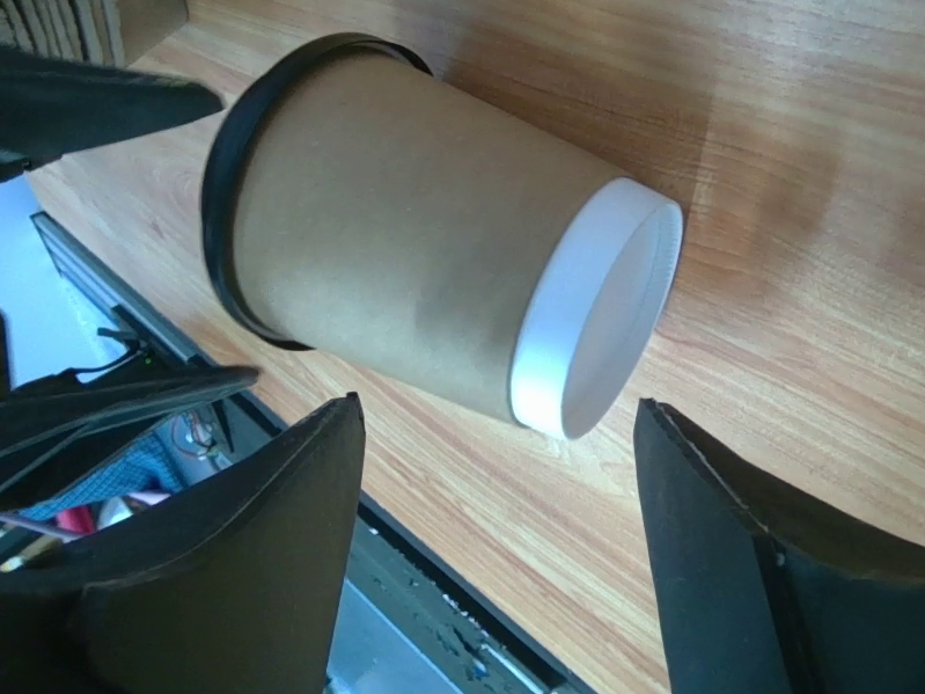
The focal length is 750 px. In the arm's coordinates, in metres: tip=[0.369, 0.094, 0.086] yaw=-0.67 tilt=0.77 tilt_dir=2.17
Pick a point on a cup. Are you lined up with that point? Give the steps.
Cup: pixel (412, 263)
Spot straight below the gripper: (535, 384)
Gap right in the image: about -0.031 m
Gap up in the image: about 0.018 m
Image right, in the arm's axes = (cos(yaw), sin(yaw)) = (cos(-0.67), sin(-0.67)) = (0.784, -0.621)
Image up, in the arm's axes = (-sin(yaw), cos(yaw)) = (0.621, 0.784)
Move = gap right * image right + gap up * image up = -0.031 * (0.784, -0.621) + 0.018 * (0.621, 0.784) = (-0.013, 0.033) m
Goal = tip + move = (0.369, 0.094) + (-0.013, 0.033) = (0.356, 0.127) m
Length of the move = sqrt((-0.013)^2 + 0.033^2) = 0.035 m
Lined up (within 0.02 m)? 0.035 >= 0.02, so no
